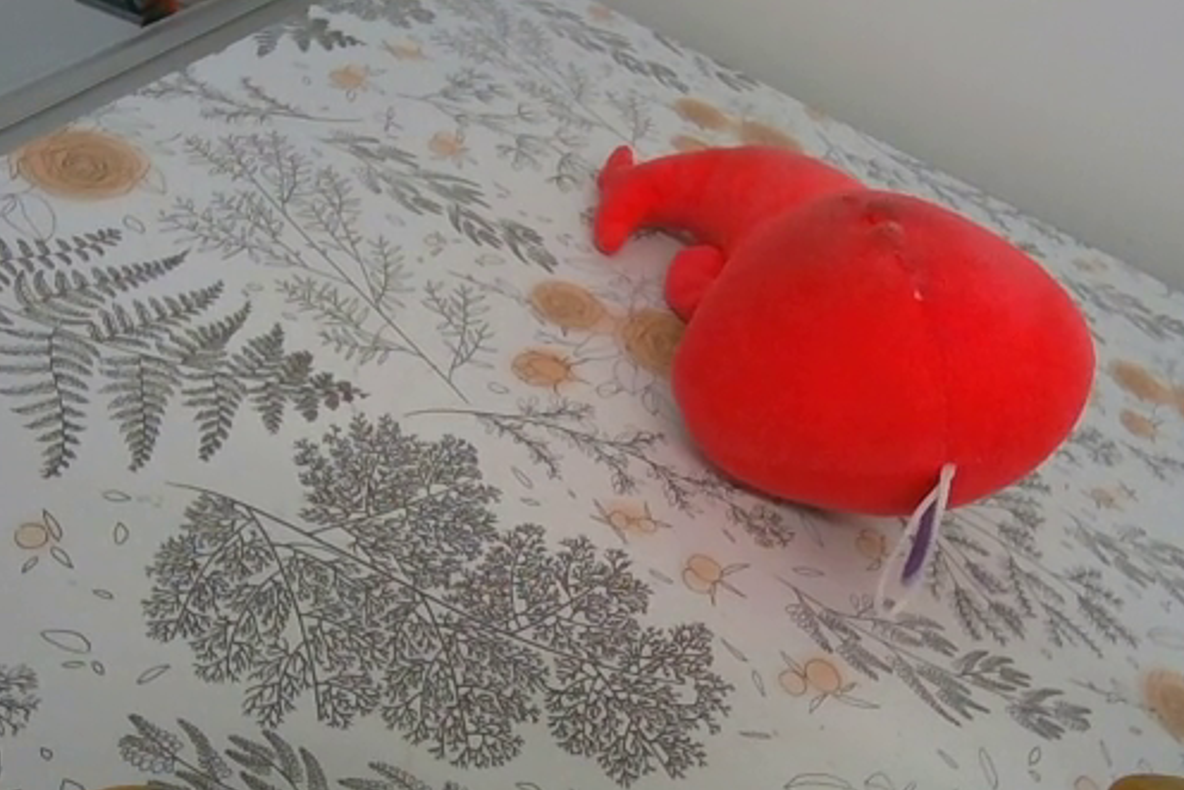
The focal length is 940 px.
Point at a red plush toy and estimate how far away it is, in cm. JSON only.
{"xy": [879, 359], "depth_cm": 25.9}
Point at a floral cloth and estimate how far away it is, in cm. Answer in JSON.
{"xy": [297, 509], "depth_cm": 26.2}
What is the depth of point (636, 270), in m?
0.39
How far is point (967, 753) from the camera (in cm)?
28.0
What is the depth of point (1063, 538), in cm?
36.4
